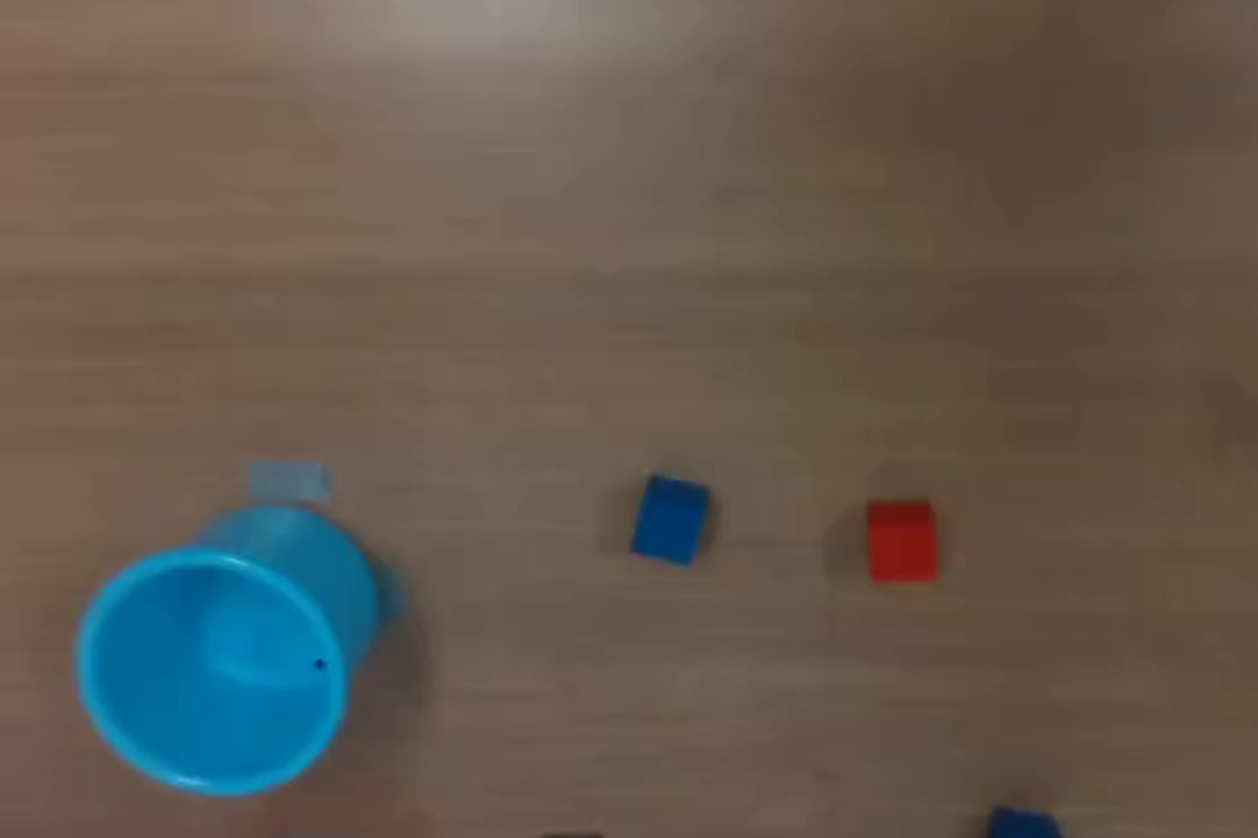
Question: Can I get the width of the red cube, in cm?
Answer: It's about 2.5 centimeters across.

